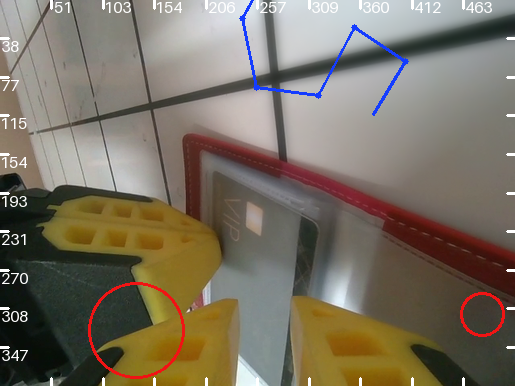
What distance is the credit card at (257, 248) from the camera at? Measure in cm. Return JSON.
{"value_cm": 12.6}
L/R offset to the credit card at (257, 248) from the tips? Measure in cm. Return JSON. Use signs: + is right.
{"right_cm": -0.2}
